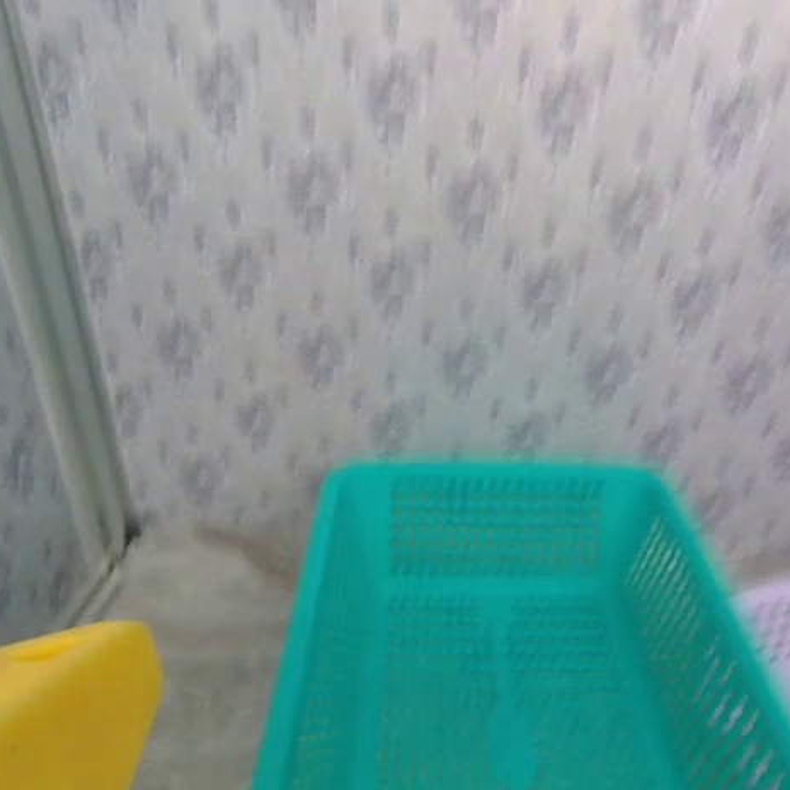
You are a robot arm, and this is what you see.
**I need to center on the teal basket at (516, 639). Shift left or right? Answer in a sentence.**
To grasp the teal basket, the jaws have to slide right.

**how far do I still have to push forward to be even with the teal basket
(in millimetres) Answer in a sentence.**
Looking down the gripper's axis, the fingertips are behind the teal basket by 309 mm.

